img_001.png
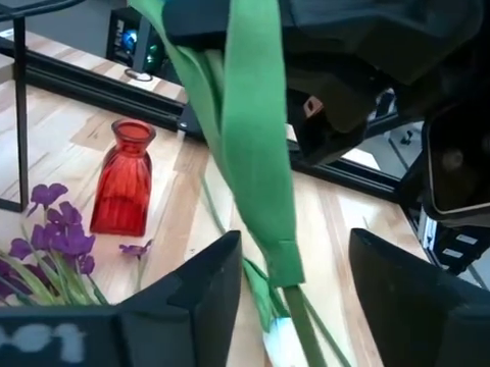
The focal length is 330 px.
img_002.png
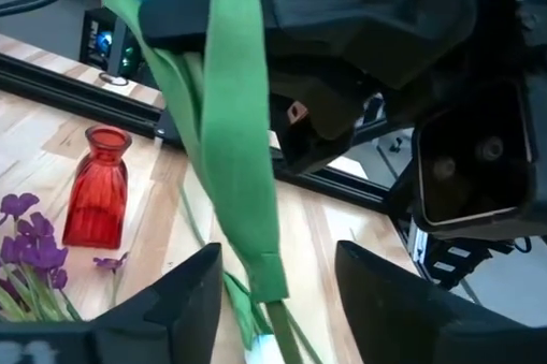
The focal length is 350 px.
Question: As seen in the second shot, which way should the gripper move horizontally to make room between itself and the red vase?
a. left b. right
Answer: b

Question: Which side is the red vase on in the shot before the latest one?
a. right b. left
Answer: b

